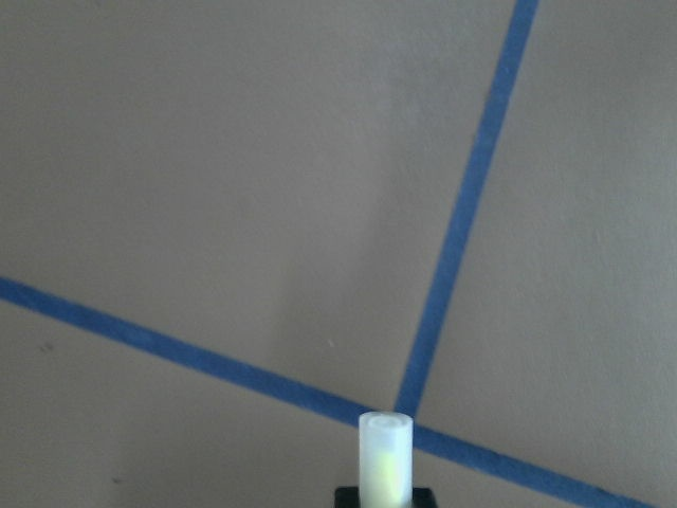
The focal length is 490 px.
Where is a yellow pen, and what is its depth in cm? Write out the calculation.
Pixel: (384, 461)
Opposite edges: (359, 459), (412, 459)
Apparent size = 412 - 359 = 53 px
True size ≈ 1.6 cm
Depth = focal length · true size / apparent size = 490 · 1.6 / 53 = 14.8 cm
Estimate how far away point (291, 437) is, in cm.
21.1
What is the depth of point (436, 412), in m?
0.210
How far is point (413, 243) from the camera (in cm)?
21.9
